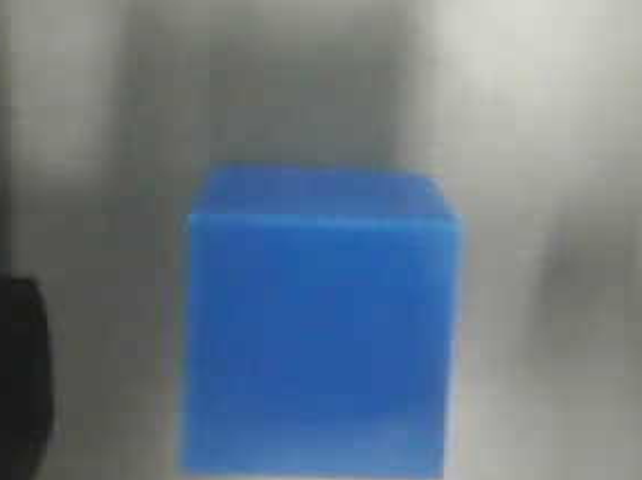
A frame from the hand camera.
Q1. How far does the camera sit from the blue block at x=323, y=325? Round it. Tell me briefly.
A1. From the lens, the blue block at x=323, y=325 is about 0.14 m away.

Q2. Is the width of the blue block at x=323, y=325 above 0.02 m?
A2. Yep.

